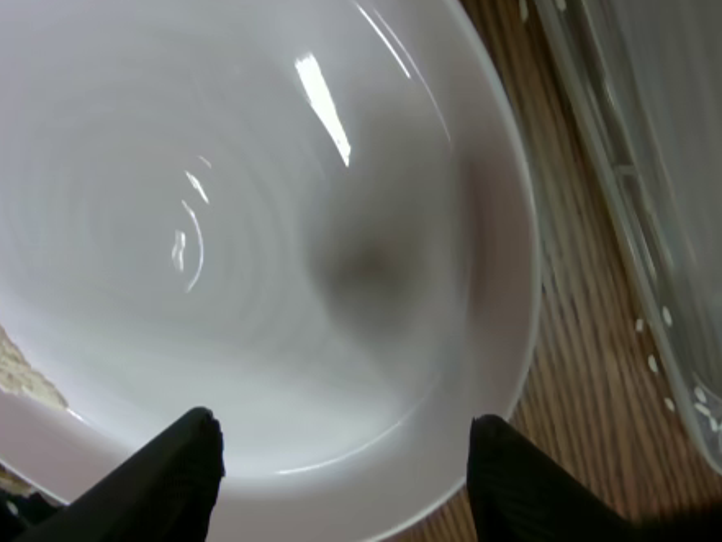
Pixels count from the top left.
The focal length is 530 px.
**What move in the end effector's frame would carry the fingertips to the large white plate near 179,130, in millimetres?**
47 millimetres to the left; 36 millimetres up; 80 millimetres forward

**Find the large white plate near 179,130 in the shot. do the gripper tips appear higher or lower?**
lower

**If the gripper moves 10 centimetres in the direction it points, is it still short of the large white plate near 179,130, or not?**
no

